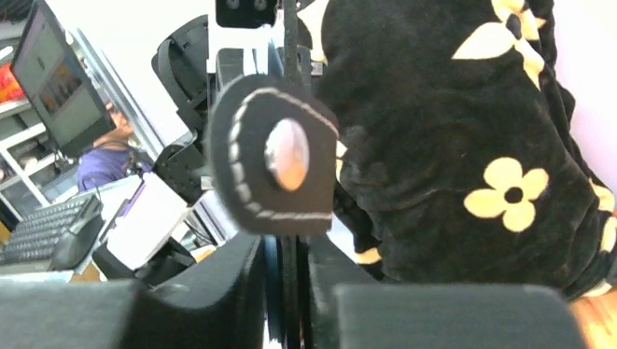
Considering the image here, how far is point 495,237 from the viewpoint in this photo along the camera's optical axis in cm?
50.3

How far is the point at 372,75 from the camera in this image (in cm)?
45.0

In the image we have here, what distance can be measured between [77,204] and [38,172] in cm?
387.7

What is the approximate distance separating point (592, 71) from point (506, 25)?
25.9cm

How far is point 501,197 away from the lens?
0.482 metres

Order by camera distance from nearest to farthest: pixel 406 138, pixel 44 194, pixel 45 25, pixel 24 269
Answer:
pixel 406 138, pixel 45 25, pixel 24 269, pixel 44 194

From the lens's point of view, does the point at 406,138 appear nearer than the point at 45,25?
Yes

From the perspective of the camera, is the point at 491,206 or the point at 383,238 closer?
the point at 491,206

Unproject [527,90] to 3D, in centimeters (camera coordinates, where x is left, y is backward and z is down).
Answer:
(-25.2, -46.0, -9.7)

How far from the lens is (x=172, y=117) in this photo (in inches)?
29.00

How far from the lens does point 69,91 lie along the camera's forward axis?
2.067ft

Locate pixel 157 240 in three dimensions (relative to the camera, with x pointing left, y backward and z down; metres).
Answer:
(0.177, -0.468, 0.077)

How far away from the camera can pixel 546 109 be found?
1.588ft

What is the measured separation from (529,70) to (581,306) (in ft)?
1.064

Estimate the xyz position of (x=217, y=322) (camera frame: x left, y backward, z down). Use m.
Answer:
(0.013, -0.058, 0.021)

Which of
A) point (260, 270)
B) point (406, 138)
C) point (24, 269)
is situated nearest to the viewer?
point (260, 270)

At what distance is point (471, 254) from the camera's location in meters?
0.519

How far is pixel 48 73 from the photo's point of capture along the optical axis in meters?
0.645

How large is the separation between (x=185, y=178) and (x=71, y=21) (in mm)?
497

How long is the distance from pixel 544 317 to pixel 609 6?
71.2 centimetres

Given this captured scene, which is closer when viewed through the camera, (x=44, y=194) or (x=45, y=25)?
(x=45, y=25)

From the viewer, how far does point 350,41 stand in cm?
44.3

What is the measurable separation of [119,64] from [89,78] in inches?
5.80
